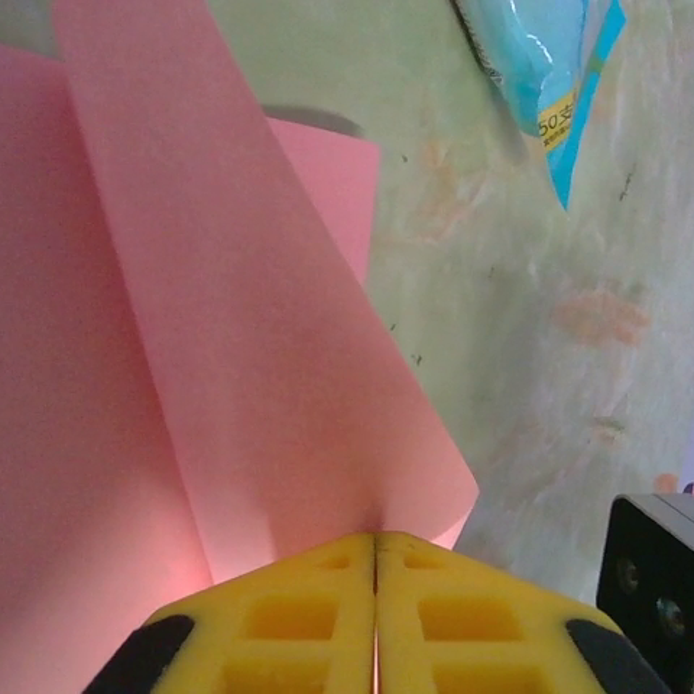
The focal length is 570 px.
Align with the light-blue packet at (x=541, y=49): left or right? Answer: Right.
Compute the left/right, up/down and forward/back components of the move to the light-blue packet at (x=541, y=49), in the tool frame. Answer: Right: 4.0 cm / up: 6.8 cm / forward: 9.2 cm.
